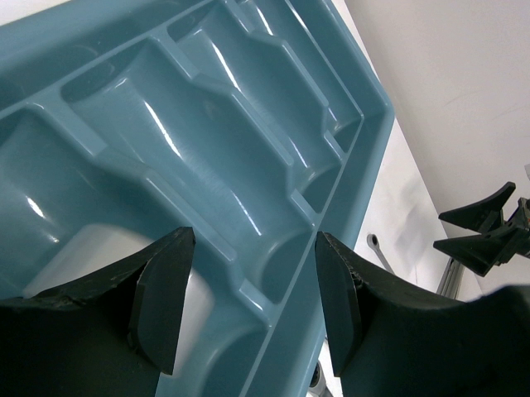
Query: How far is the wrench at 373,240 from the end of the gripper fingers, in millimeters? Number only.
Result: 438
